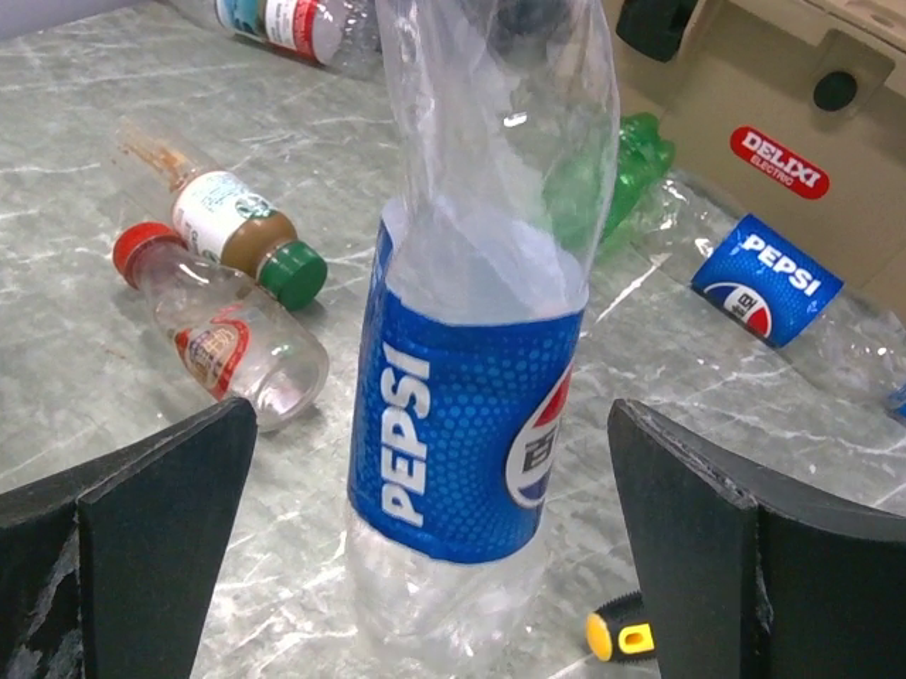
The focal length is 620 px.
The blue label at column 759, row 279 is approximately 7.6 centimeters in width.
The segment joining the yellow-and-black-handled screwdriver at column 617, row 625 and the blue label at column 759, row 279 has a length of 24.5 centimeters.
Measured from the camera, the closer of the yellow-and-black-handled screwdriver and the tan toolbox is the yellow-and-black-handled screwdriver.
